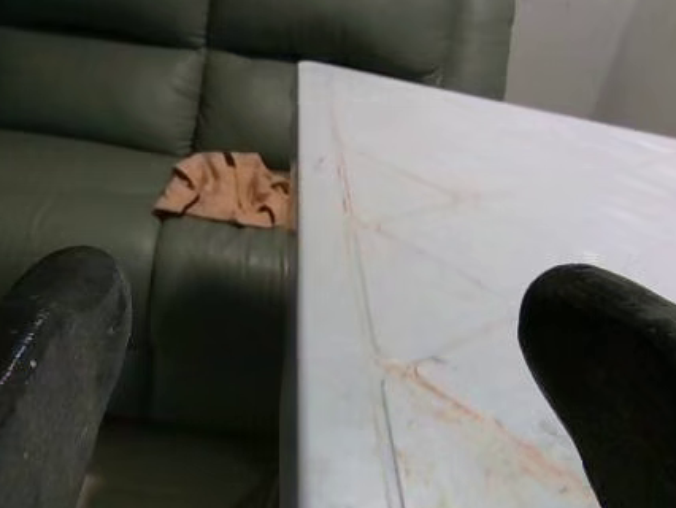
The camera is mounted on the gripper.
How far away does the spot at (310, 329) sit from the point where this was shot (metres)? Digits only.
0.309
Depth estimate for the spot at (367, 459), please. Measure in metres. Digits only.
0.244
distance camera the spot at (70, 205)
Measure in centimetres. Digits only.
93.9
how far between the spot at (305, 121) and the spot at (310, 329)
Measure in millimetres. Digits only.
344
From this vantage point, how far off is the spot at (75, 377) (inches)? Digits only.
3.1
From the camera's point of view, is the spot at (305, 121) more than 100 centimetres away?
no
